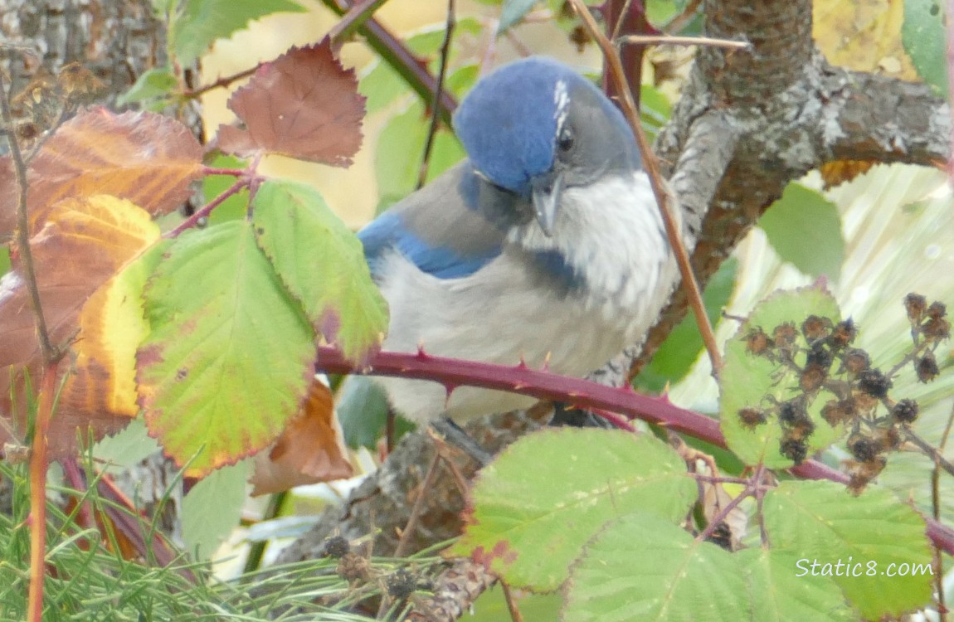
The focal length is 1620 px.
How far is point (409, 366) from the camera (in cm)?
60.3
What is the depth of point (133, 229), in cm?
54.2
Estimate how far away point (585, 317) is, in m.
0.826
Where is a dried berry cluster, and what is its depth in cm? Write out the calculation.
Pixel: (845, 383)
Edges: (738, 416), (948, 336)
Span in the image = √((948 - 738)² + (416 - 336)²) = 225 px
Physical span ≈ 7.3 cm
Depth = focal length × physical span / span in the image = 1620 × 7.3 / 225 = 52.6 cm
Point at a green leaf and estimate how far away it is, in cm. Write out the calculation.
Pixel: (221, 349)
Edges: (218, 465), (224, 223)
Span in the image = √((224 - 218)² + (465 - 223)²) = 242 px
Physical span ≈ 8.0 cm
Depth = focal length × physical span / span in the image = 1620 × 8.0 / 242 = 53.6 cm
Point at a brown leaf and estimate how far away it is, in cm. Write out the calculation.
Pixel: (299, 109)
Edges: (218, 128), (363, 99)
Span in the image = √((363 - 218)² + (128 - 99)²) = 148 px
Physical span ≈ 5.1 cm
Depth = focal length × physical span / span in the image = 1620 × 5.1 / 148 = 55.8 cm
